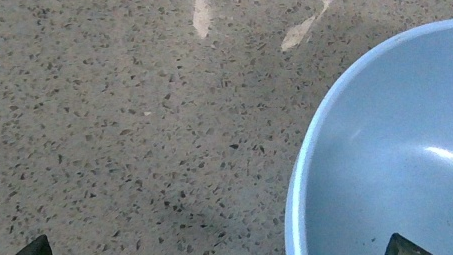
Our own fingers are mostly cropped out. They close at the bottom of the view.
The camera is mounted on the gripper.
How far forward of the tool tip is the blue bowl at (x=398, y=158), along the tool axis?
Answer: Approximately 6.6 centimetres.
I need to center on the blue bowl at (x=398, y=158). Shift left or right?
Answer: Looks like right.
